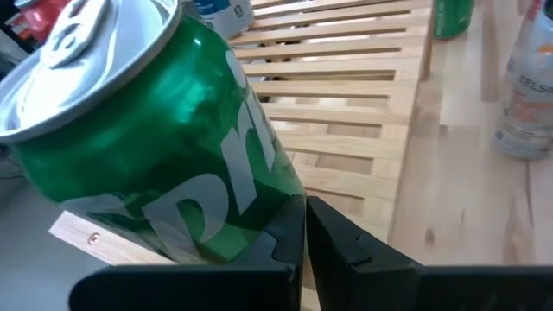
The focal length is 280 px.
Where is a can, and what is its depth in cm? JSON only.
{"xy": [136, 133], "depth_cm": 6.7}
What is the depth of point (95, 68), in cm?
6.6
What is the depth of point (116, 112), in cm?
6.5
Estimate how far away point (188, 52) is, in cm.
7.3
